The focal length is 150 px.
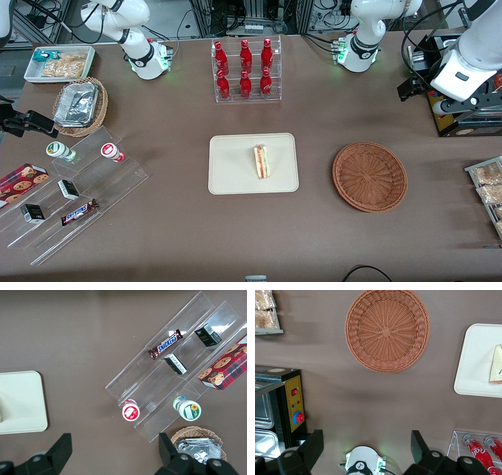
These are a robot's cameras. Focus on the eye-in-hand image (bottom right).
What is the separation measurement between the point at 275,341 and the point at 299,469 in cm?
71.0

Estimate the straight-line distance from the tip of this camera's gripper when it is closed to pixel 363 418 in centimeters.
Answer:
54.8

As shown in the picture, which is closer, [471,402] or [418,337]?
[418,337]

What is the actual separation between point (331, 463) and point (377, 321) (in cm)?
75.6

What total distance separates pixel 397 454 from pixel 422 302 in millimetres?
668

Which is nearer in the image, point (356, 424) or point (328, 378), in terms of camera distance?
point (328, 378)

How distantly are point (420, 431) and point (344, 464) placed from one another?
0.445 metres

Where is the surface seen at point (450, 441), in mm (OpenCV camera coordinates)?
(328, 265, 684)

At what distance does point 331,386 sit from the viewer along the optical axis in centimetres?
66.5

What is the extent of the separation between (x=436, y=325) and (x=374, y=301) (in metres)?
0.238

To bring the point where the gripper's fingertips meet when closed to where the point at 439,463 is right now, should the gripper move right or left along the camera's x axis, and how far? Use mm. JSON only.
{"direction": "right", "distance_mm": 50}

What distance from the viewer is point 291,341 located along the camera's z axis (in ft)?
2.031

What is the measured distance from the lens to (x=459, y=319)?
0.527 m

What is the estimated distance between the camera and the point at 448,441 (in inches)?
26.95

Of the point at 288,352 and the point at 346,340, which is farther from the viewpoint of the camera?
the point at 288,352

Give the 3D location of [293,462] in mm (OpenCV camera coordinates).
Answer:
(-56, 51, 97)

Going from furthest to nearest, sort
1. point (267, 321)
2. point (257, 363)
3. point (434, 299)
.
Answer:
point (257, 363) > point (267, 321) > point (434, 299)

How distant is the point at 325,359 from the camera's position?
0.628m

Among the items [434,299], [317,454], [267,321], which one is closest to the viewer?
[317,454]

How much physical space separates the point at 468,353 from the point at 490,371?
0.113m

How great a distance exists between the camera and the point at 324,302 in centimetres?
55.8

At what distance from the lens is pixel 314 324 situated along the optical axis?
588mm

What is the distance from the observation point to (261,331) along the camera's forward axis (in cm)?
53.5

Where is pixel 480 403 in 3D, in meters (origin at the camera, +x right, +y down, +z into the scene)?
(0.416, 0.078, 0.612)

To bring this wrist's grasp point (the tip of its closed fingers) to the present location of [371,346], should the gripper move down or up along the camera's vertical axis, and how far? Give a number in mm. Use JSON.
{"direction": "up", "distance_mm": 201}

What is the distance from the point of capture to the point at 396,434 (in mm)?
705

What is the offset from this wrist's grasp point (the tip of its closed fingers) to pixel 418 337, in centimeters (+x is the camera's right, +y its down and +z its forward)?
(15.3, -22.2, 37.4)
